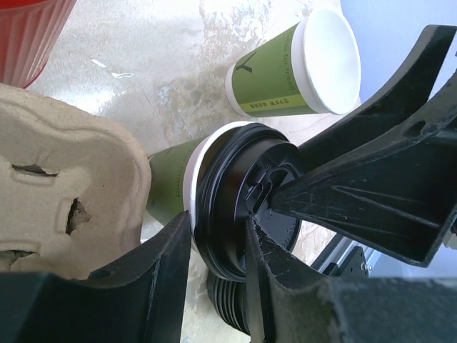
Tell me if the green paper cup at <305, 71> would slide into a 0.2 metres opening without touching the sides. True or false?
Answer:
True.
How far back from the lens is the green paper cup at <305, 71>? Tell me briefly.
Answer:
0.207 metres.
